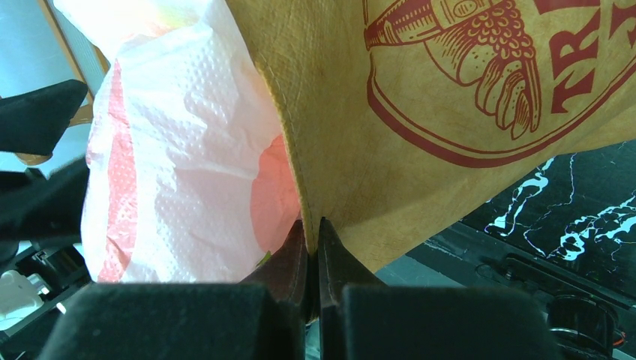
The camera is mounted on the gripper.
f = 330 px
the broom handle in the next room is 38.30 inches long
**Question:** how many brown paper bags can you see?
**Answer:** there's one brown paper bag.

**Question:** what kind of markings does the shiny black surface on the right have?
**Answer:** it has white marble-like veins running through it.

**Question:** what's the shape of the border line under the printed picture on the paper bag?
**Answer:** it's a curved line, like part of an oval.

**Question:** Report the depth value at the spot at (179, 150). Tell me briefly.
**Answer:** 4.7 inches, roughly.

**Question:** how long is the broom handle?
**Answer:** 38.30 inches

